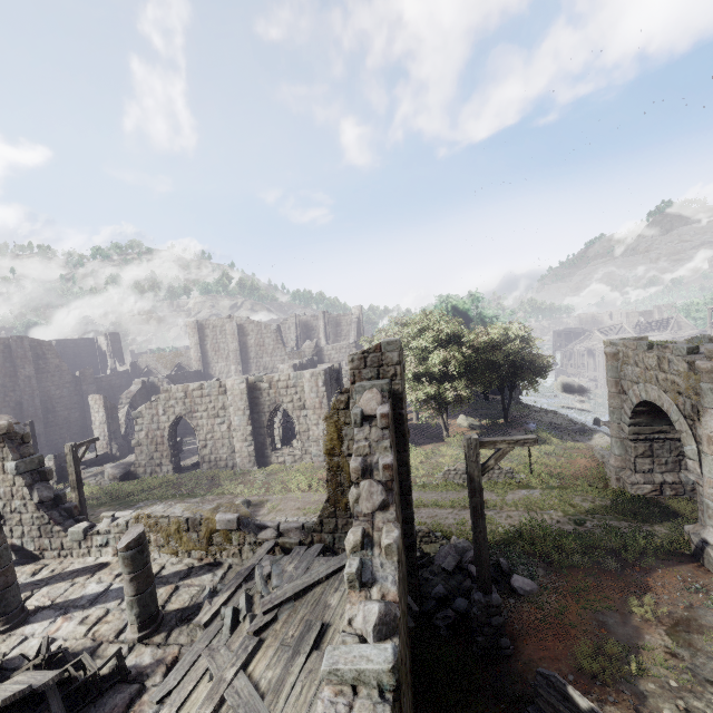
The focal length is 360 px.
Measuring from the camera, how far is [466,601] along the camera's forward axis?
9195 millimetres

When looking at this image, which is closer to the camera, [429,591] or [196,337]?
[429,591]

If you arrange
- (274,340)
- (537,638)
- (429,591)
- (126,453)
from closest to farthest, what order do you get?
(537,638) → (429,591) → (126,453) → (274,340)

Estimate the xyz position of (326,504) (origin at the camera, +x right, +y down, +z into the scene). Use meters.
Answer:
(-0.79, 3.95, 9.54)

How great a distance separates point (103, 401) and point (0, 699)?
1085 inches

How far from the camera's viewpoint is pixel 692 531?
10.5 m

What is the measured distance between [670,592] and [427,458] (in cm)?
1266

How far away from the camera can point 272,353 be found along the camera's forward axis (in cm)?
4294

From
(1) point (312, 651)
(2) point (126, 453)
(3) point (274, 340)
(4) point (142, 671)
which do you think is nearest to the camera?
(1) point (312, 651)

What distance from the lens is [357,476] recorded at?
262 inches

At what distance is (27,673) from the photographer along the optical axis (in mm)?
6594

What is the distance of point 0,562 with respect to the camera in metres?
8.20

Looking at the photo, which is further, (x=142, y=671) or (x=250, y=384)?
(x=250, y=384)

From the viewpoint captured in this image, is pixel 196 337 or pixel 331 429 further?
pixel 196 337

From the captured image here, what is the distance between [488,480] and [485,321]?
2592 cm

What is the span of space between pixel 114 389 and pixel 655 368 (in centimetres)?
4946

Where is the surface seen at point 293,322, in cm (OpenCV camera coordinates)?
(-898, -485, 5088)

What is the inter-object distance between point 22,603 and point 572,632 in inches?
513

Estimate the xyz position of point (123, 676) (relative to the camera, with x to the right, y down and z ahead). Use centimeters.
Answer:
(-438, 600, 668)

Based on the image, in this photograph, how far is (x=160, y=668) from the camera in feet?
22.4

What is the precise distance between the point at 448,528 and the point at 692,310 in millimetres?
91898

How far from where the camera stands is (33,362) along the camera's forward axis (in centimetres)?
3675

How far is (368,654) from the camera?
13.2 feet
